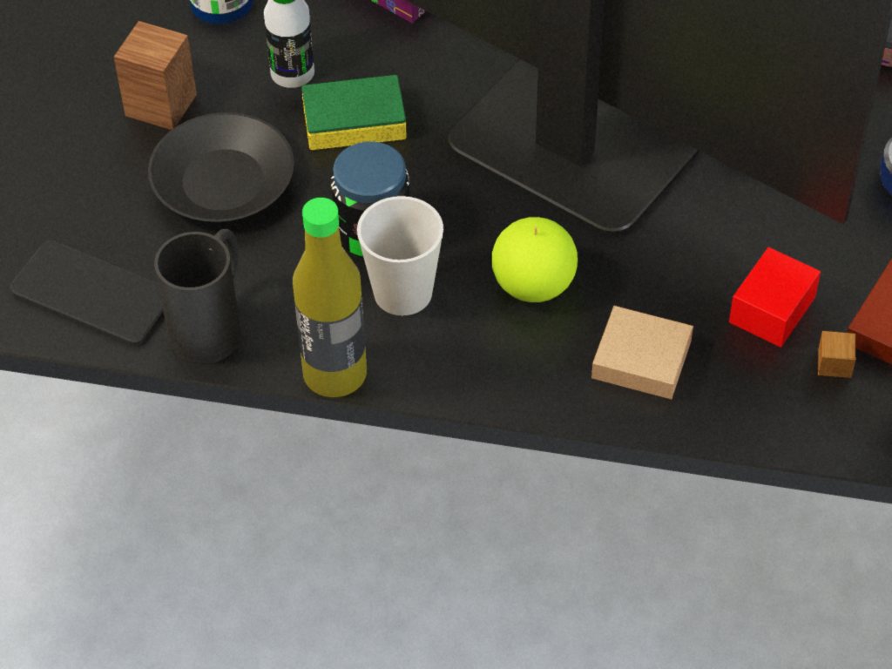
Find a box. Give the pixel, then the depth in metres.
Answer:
[642, 352], 1.942 metres

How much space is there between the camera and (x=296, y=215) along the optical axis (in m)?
2.080

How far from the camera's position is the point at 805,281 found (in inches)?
77.53

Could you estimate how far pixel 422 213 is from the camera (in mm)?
1970

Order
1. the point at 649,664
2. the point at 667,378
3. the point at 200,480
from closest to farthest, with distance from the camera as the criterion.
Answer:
the point at 667,378, the point at 649,664, the point at 200,480

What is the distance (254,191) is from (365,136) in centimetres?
12.7

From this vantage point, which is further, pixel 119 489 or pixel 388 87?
pixel 119 489

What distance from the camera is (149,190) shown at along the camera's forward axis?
82.76 inches

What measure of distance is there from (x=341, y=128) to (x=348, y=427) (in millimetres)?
948

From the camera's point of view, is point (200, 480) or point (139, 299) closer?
point (139, 299)

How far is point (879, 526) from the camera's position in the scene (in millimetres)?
2884

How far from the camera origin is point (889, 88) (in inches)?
85.62

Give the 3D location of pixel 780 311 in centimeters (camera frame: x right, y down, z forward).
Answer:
(31.1, -2.1, 194.9)

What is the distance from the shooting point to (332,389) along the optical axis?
193.7cm

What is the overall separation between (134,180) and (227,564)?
88.4 cm

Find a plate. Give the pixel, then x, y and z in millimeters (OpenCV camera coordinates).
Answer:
(220, 166), at (-227, -169, 2115)

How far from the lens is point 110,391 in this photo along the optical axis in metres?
3.037

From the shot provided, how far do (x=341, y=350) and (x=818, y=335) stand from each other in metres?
0.456

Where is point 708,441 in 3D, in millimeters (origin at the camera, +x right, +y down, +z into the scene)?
(240, 97, 1912)
